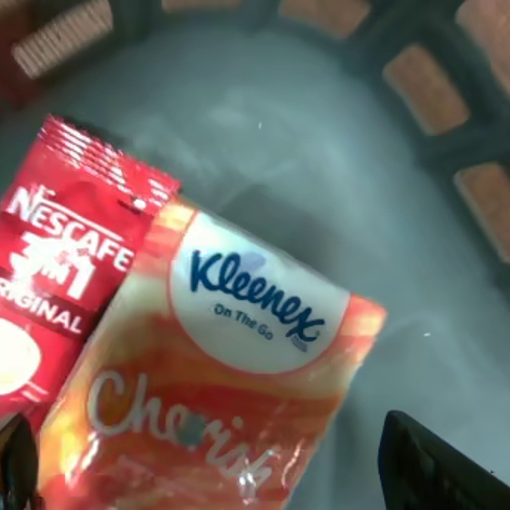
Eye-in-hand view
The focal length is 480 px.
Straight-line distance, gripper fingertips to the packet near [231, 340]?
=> I estimate 21 mm.
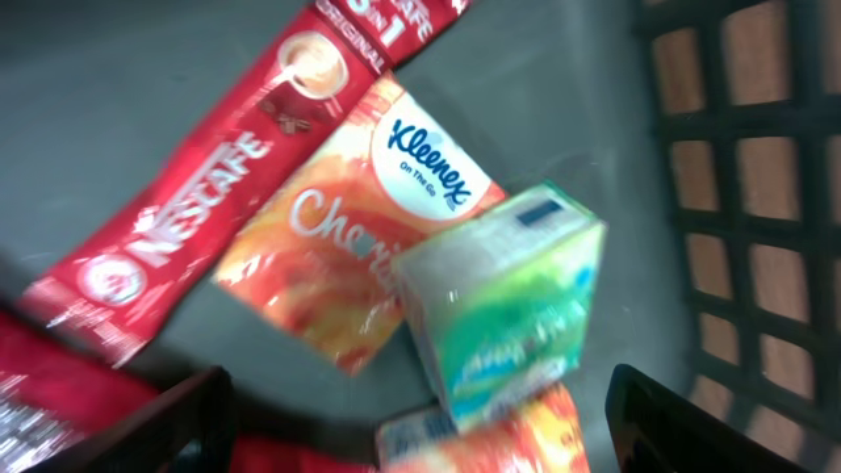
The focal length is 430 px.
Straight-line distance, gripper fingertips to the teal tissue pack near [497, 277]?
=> I estimate 33 mm.
